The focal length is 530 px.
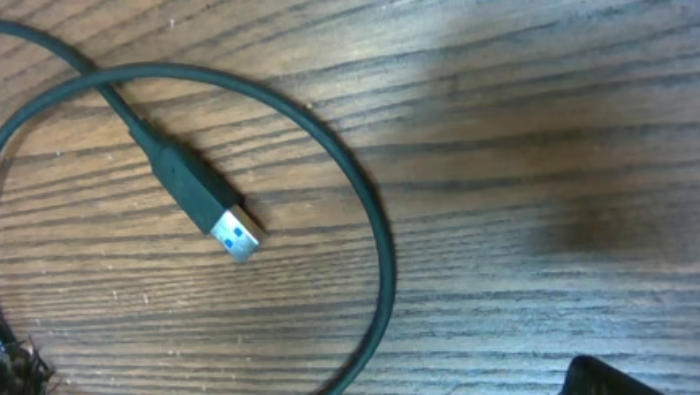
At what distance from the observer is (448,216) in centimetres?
13.5

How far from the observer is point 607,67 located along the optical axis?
11.7cm

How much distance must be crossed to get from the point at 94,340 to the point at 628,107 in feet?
0.591

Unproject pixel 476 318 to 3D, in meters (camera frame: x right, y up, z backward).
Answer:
(0.032, -0.031, -0.139)

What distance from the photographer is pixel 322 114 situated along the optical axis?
13.8 cm

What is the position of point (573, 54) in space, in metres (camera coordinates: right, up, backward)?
(0.049, 0.031, -0.118)

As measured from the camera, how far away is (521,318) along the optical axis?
0.445 ft

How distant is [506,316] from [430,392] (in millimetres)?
31

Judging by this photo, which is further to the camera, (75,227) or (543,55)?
(75,227)

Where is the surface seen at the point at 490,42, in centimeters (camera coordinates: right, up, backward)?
(3.2, 3.5, -12.2)

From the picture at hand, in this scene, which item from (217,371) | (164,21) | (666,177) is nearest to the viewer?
(666,177)

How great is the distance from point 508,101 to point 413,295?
56mm

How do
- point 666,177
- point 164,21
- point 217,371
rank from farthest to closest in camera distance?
point 217,371 > point 164,21 > point 666,177

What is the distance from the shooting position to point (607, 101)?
11.9cm

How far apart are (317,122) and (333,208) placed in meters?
0.024

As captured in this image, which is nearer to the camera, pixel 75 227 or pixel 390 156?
pixel 390 156

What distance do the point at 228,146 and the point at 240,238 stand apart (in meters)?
0.027

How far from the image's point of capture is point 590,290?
12.9 centimetres

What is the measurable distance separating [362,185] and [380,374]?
0.183ft

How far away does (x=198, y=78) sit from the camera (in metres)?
0.144

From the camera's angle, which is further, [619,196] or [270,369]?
[270,369]

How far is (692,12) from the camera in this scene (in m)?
0.110

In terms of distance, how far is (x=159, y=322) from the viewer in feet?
0.563
